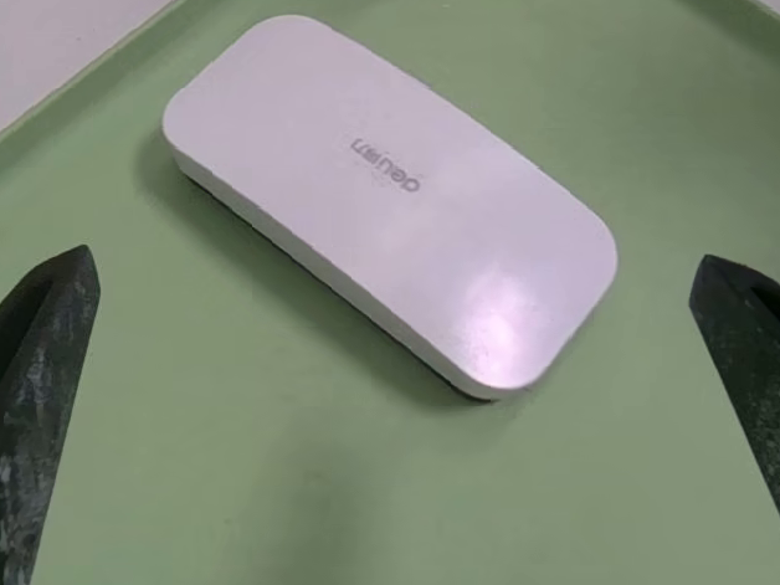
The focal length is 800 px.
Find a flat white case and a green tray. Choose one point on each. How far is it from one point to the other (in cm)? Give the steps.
Flat white case: at (388, 203), depth ≈ 21.1 cm
Green tray: at (779, 75), depth ≈ 27.0 cm
Offset across the image ≈ 14.7 cm
Depth offset = 27.0 − 21.1 = 5.9 cm
Distance = √(offset across the image² + depth offset²) = √(14.7² + 5.9²) = 15.8 cm
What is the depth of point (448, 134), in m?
0.221
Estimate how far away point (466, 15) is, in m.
0.277
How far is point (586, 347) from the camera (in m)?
0.231
